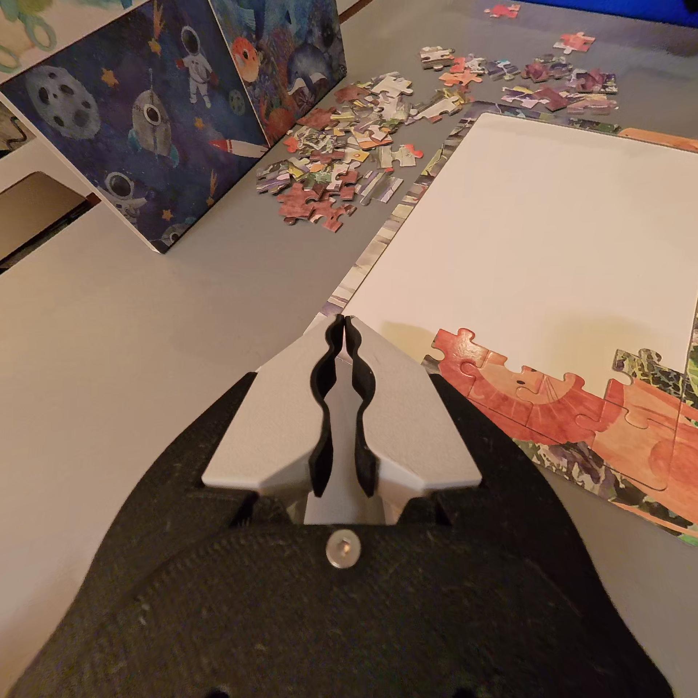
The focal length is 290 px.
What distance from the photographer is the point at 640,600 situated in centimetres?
12.2

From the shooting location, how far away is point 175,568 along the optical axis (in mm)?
48

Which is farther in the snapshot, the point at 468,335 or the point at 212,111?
the point at 212,111

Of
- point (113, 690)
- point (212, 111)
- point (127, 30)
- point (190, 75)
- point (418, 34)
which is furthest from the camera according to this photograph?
point (418, 34)

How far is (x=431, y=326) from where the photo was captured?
188 mm

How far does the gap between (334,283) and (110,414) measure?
0.17m

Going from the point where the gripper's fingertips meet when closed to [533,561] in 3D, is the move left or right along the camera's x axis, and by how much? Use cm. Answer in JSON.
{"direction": "right", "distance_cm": 3.3}

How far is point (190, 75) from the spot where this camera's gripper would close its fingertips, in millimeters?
223

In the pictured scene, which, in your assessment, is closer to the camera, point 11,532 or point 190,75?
point 11,532

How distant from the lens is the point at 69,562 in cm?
14.8

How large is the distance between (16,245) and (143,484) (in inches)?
13.54

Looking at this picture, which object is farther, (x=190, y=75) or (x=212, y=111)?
(x=212, y=111)

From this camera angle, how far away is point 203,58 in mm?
214

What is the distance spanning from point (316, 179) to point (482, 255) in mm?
153

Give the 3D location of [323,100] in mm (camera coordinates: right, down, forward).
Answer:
(-28, -272, 320)

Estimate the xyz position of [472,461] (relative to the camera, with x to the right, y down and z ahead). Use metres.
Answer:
(0.029, 0.027, 0.069)

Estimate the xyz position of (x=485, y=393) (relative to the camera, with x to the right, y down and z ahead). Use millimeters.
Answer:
(78, 25, 166)

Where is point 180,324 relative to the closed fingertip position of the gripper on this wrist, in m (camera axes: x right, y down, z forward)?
(-0.119, -0.003, 0.054)

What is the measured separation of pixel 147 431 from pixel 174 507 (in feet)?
0.47

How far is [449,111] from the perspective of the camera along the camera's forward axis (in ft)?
0.94

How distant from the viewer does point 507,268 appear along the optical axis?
0.20 metres

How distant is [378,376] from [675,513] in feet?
0.52

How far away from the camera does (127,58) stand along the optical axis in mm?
181

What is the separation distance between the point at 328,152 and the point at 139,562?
0.30m

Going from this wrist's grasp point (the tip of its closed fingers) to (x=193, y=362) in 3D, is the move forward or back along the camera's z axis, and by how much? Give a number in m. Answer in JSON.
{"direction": "forward", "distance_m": 0.040}

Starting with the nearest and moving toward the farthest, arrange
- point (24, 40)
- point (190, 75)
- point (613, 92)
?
point (24, 40) < point (190, 75) < point (613, 92)

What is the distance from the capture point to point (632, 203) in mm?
215
